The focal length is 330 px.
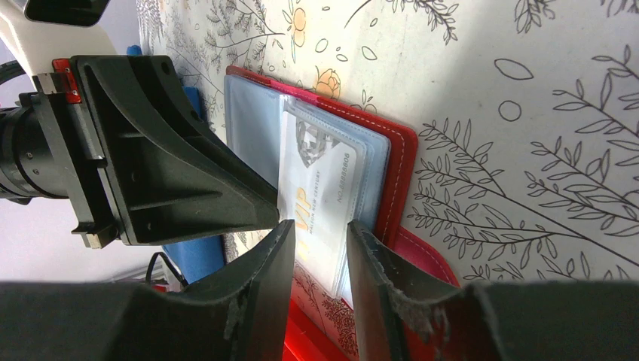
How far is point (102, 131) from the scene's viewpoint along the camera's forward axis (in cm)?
15.7

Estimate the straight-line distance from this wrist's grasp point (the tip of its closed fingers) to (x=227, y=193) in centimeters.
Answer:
6.2

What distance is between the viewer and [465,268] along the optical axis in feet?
0.381

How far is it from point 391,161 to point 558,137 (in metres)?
0.055

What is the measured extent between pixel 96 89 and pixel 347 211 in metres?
0.133

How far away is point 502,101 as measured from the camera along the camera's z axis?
0.093 meters

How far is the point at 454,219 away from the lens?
115 mm

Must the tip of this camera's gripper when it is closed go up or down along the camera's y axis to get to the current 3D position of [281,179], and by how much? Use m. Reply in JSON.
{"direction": "up", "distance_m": 0.021}

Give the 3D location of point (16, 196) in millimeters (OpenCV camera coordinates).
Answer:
(-189, 8, 198)

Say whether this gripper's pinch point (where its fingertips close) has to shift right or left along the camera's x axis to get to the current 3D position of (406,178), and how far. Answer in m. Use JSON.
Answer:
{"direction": "right", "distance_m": 0.033}

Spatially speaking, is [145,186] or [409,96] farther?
[145,186]

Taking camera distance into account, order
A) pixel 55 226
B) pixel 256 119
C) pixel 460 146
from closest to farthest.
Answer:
pixel 460 146
pixel 256 119
pixel 55 226

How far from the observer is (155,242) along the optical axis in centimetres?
18.3

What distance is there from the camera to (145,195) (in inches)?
7.04

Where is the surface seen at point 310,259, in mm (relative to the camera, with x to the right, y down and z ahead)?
(-7, 42, 184)

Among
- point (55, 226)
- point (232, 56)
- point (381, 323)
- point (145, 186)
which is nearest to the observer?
point (381, 323)

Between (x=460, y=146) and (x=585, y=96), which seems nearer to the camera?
(x=585, y=96)

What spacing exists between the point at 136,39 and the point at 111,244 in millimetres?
422

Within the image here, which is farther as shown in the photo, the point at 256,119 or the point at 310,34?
the point at 256,119

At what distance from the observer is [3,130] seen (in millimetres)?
175

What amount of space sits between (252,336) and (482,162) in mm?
83

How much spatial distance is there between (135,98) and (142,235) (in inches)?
2.91

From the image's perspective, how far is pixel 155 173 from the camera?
178mm

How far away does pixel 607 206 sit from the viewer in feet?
0.261

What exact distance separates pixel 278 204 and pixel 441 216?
102 millimetres

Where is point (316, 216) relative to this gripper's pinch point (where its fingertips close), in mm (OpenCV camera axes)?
(-3, -2, 18)

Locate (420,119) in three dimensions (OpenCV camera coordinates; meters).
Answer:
(0.035, -0.023, 0.117)
